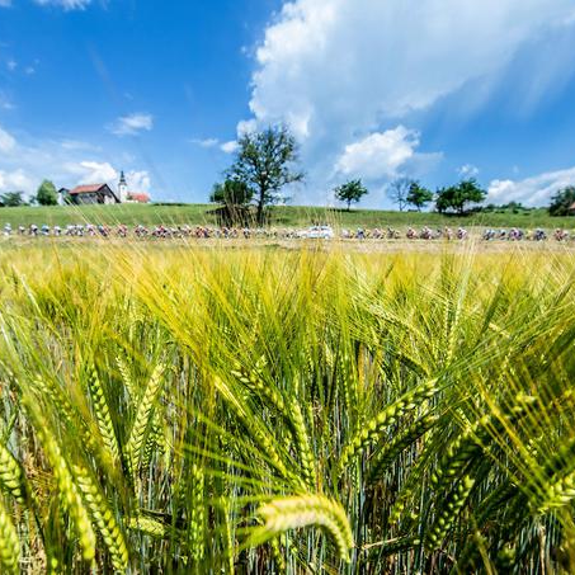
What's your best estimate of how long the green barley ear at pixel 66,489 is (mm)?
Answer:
85 millimetres
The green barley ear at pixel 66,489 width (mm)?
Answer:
10 millimetres
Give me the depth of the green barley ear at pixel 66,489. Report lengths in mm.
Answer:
223 millimetres
